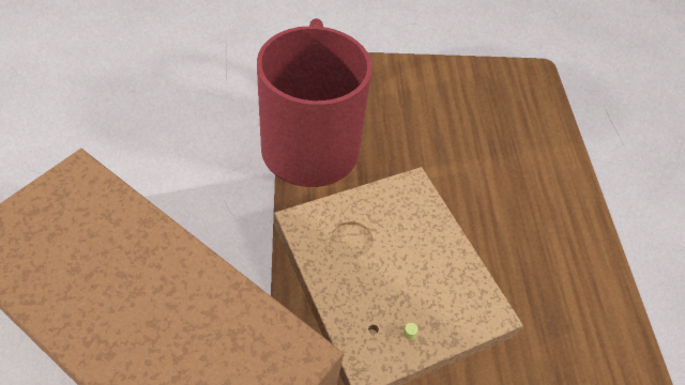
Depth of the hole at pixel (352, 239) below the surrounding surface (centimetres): 0.3 centimeters
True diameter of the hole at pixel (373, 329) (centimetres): 0.6 centimeters
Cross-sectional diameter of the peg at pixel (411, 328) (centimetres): 0.7 centimeters
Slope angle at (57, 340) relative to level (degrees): 0 deg
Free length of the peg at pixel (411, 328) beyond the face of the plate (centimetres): 0.7 centimeters
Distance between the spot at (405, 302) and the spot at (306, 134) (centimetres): 11.9 centimeters
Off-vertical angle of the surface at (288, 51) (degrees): 0 deg
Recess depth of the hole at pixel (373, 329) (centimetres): 0.7 centimeters
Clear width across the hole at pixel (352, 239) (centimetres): 2.6 centimeters
